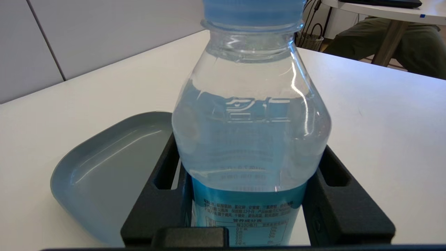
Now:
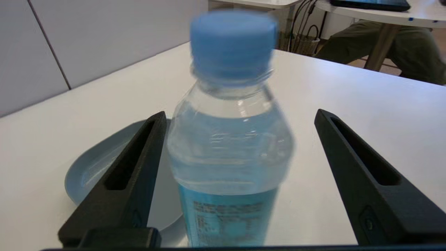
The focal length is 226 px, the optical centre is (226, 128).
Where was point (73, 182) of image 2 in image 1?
[61, 180]
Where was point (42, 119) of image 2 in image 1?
[33, 112]
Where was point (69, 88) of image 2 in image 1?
[63, 79]
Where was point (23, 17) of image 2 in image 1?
out of view
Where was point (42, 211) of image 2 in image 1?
[25, 212]
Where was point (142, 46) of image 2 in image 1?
[142, 38]
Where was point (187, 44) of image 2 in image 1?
[190, 37]
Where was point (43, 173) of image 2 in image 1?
[29, 170]
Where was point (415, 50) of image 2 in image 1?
[422, 50]
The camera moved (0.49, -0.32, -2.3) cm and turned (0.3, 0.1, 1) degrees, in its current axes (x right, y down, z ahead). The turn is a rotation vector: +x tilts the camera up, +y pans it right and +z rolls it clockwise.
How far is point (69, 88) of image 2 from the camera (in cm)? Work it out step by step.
Match in image 1: (63, 79)
Lens distortion: small
Corrected for the turn = (63, 79) rotated by (-0.3, -0.1, -1) degrees = (62, 83)
Shift in x = 62 - 69 = -7 px, too small to triangulate
Depth by eye ~ 38.7 cm
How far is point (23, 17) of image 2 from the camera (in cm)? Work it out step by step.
Match in image 1: out of view, so can't triangulate
Depth by eye ~ 30.3 cm
